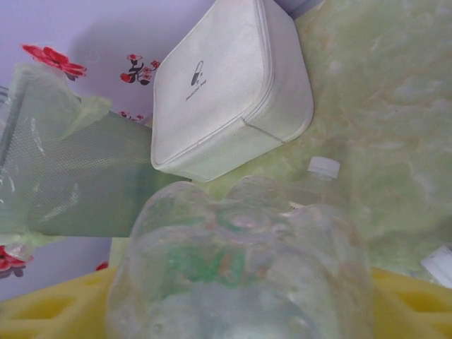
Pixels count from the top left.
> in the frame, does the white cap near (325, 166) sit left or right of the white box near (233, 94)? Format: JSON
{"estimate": "right"}
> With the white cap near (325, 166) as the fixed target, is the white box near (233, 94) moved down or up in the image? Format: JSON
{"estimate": "down"}
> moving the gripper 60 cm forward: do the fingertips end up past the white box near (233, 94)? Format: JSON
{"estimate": true}
